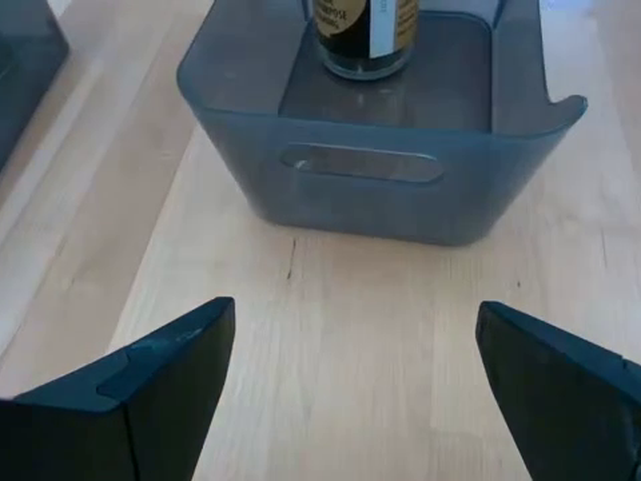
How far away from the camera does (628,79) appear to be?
24.3cm

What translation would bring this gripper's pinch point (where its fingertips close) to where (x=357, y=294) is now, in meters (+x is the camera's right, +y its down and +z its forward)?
(0.008, 0.004, 0.083)

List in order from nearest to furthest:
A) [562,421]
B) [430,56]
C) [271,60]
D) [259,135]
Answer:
[562,421] < [259,135] < [271,60] < [430,56]

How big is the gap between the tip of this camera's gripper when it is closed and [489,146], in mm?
69

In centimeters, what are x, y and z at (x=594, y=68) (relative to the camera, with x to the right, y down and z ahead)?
(15.7, -9.8, 24.9)

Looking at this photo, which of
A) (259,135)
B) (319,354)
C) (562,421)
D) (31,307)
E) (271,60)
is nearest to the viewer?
(562,421)

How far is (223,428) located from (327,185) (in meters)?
0.10

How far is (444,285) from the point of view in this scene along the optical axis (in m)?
0.19

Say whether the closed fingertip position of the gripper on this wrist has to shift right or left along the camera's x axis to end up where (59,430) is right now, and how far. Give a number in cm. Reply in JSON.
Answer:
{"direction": "left", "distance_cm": 3.6}

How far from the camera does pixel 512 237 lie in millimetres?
200

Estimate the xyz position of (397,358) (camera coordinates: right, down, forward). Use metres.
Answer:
(0.031, 0.048, 0.177)

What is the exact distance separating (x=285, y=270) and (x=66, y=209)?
127 millimetres

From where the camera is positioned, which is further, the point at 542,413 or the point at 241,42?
the point at 241,42

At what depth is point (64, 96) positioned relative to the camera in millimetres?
275

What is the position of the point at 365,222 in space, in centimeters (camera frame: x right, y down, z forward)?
(2.0, -0.8, 19.3)

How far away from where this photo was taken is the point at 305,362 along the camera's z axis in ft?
0.59

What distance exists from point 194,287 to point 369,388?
0.09 metres

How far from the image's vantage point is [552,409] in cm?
7.8

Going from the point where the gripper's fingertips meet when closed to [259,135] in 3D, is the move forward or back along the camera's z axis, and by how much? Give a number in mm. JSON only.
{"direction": "forward", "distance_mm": 40}

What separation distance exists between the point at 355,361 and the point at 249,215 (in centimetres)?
8.9

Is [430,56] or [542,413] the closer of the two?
[542,413]

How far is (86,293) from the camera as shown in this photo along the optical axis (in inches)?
7.98

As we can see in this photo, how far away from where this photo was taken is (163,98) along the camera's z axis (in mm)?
266

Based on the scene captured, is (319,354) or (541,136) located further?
(319,354)

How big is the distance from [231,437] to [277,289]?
6.4 centimetres

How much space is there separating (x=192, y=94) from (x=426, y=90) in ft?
0.50

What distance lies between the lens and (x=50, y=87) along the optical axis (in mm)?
280
